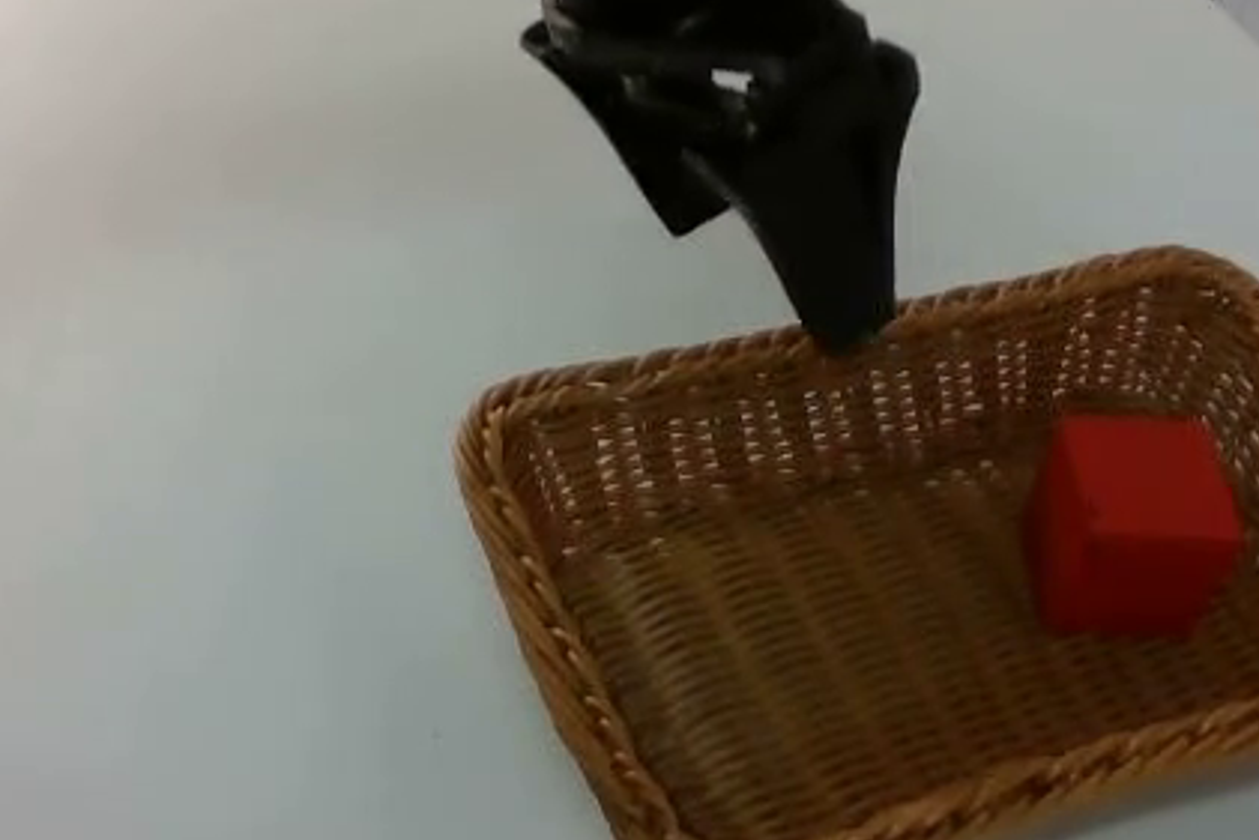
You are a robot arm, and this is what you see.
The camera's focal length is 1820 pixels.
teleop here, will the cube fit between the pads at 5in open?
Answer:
Yes.
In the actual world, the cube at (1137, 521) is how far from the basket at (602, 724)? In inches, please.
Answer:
roughly 7.1in
